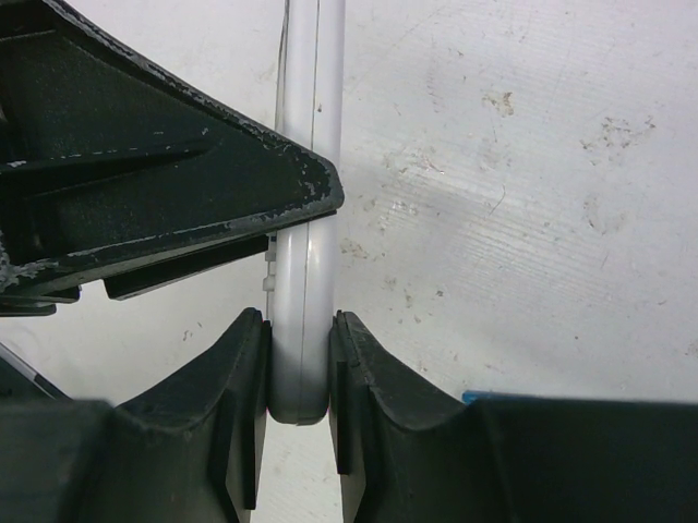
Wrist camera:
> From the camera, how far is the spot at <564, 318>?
11.4 in
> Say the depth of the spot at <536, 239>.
11.7 in
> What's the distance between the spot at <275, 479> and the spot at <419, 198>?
8.8 in
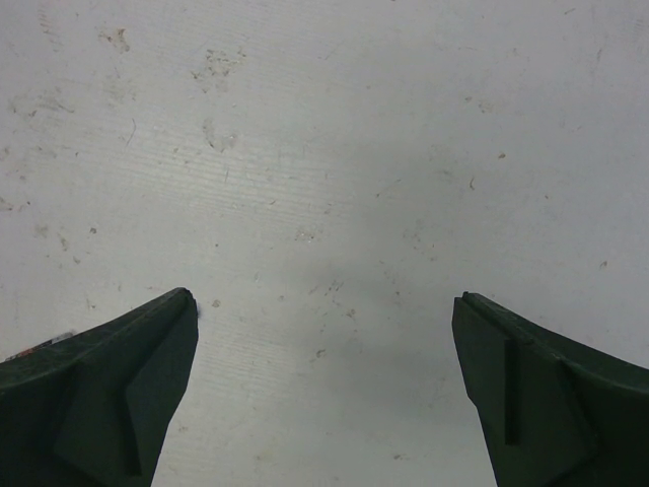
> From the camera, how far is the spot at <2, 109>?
11.4 in
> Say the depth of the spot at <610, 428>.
2.6 in
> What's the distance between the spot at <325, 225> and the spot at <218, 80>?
4.7 in
